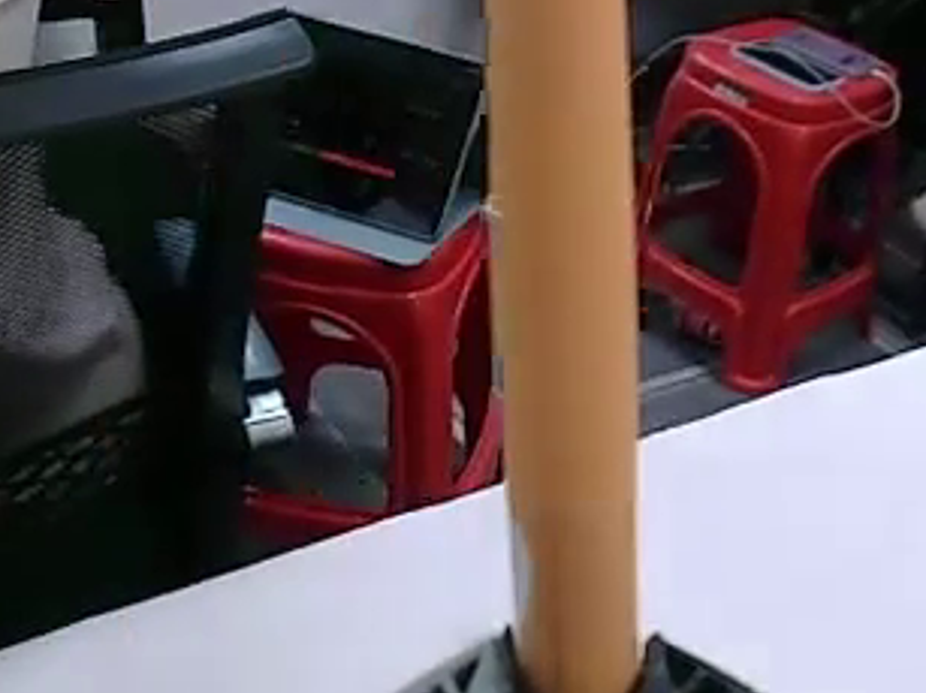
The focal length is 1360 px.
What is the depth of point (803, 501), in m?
0.680
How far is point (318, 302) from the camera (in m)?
1.558
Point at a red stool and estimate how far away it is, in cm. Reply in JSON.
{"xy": [800, 100], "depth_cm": 223.0}
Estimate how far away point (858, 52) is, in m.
2.428
